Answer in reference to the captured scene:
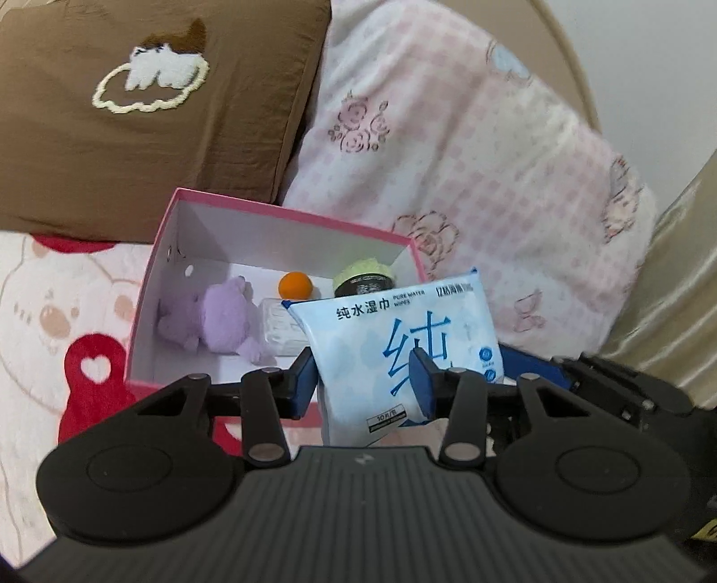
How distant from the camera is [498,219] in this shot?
1.381 feet

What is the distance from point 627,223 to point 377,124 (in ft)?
1.440

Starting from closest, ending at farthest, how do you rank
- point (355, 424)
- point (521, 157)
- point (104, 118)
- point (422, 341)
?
point (355, 424) → point (422, 341) → point (104, 118) → point (521, 157)

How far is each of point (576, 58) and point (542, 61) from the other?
74mm

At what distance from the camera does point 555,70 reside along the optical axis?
1.175ft

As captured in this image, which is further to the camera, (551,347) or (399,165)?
(551,347)

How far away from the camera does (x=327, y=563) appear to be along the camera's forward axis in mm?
35

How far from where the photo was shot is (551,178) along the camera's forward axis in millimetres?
388

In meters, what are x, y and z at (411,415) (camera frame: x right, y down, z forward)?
(0.022, 0.063, 0.143)

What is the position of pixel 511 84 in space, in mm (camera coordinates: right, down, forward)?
(180, -233, 329)

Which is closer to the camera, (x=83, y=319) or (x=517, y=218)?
(x=83, y=319)

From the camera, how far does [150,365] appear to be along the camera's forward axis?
0.263 meters

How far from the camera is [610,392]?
0.438 ft

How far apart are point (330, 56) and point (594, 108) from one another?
0.421 meters

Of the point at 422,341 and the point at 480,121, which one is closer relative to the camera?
the point at 422,341

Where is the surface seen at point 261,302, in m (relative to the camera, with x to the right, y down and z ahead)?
(-0.111, 0.029, 0.357)

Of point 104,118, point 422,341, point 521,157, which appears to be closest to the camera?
point 422,341

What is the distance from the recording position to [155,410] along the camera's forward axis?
0.074 metres

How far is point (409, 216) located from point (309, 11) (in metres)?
0.286

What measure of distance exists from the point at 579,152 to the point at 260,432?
19.38 inches

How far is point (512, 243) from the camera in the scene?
43.8 cm

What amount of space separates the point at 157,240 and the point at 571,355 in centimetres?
62.9

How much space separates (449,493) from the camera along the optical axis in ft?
0.161
